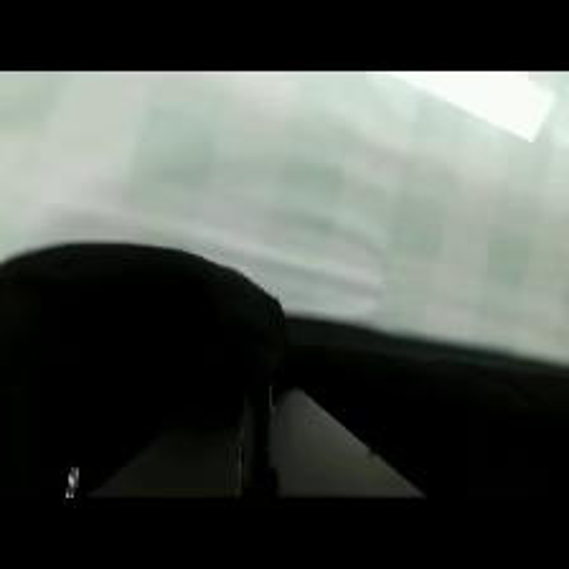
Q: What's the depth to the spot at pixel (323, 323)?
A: 13.8 in
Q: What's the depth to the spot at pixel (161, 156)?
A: 12.2 in
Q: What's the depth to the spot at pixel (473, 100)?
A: 15.9 in
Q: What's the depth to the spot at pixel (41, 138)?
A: 11.3 in
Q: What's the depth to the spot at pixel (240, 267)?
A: 12.9 in
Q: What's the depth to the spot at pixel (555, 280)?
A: 17.0 in
